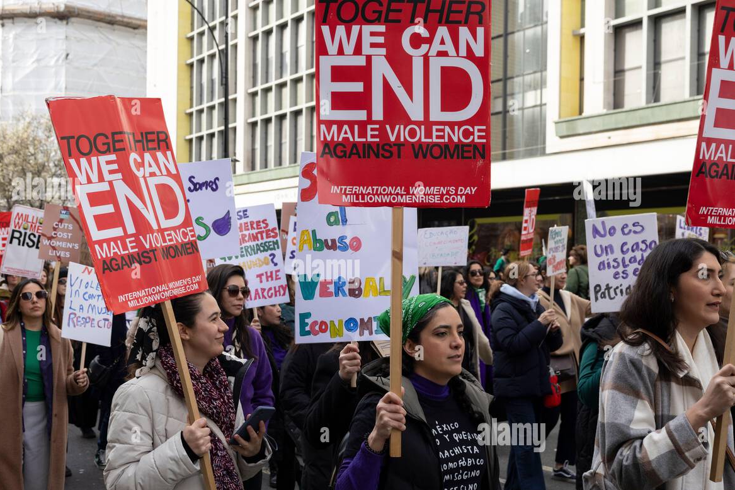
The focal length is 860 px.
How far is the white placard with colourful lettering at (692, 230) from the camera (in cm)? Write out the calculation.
Endpoints: (675, 226), (709, 229)
True size ≈ 31.3 cm
Size in pixels = √((709 − 675)² + (229 − 226)²) = 34 px
Depth = focal length × true size / size in pixels = 860 × 31.3 / 34 = 791.7 cm
